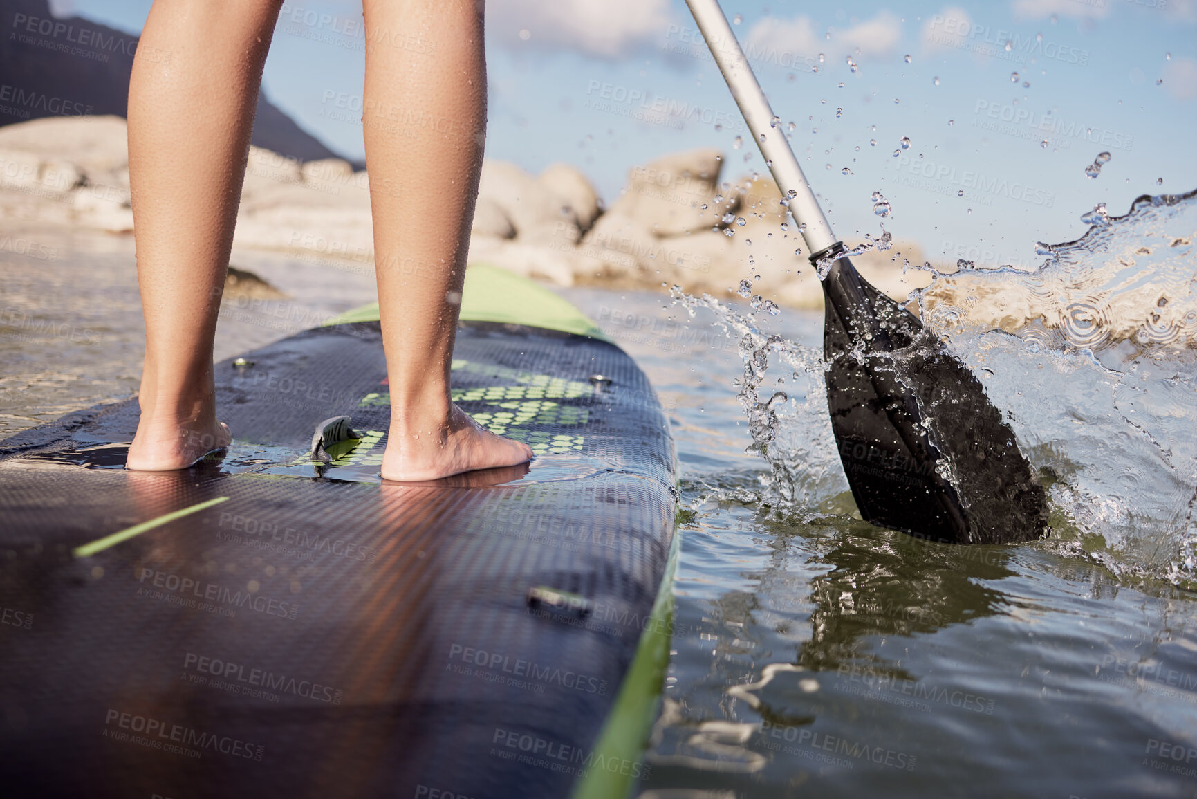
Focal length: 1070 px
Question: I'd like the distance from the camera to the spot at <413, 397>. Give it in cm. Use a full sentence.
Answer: From the viewpoint of this photo, the spot at <413, 397> is 100.0 cm away.

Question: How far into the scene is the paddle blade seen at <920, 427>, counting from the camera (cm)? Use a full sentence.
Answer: By my estimate, the paddle blade seen at <920, 427> is 123.3 cm from the camera.

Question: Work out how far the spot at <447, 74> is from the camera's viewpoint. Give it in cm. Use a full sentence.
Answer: In camera coordinates, the spot at <447, 74> has a depth of 94.4 cm.

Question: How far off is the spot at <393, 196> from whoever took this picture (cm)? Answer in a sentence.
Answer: The distance from the camera to the spot at <393, 196> comes out to 95.2 cm.

